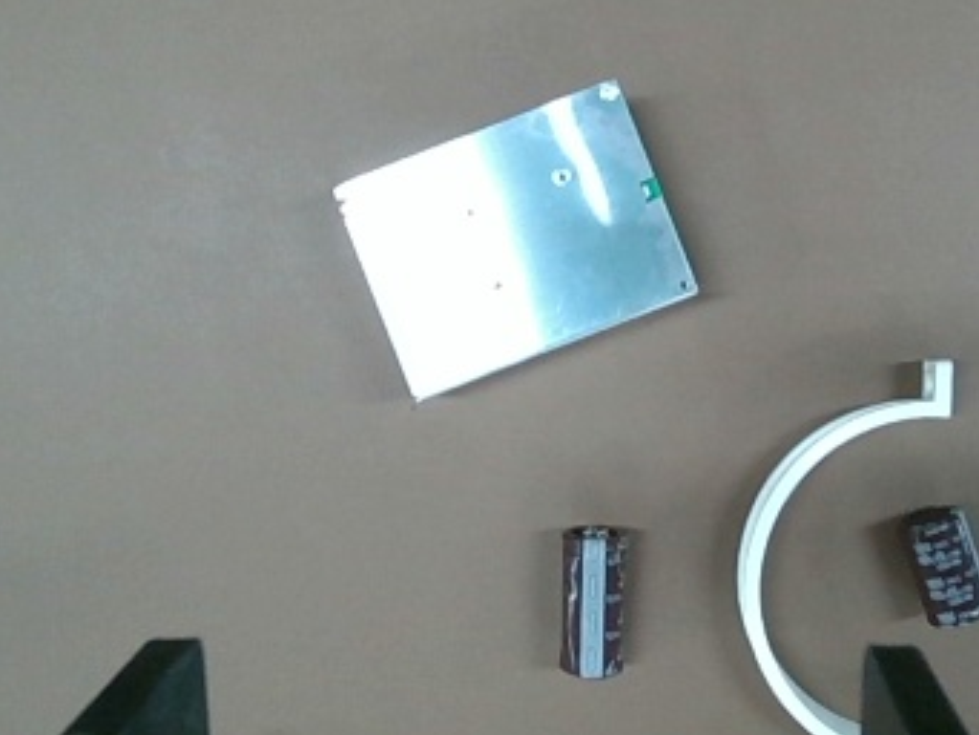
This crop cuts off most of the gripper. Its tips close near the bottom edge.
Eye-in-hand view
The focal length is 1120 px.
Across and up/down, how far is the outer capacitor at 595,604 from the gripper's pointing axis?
0.3 in to the right, 4.1 in down
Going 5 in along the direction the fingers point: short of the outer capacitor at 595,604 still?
yes
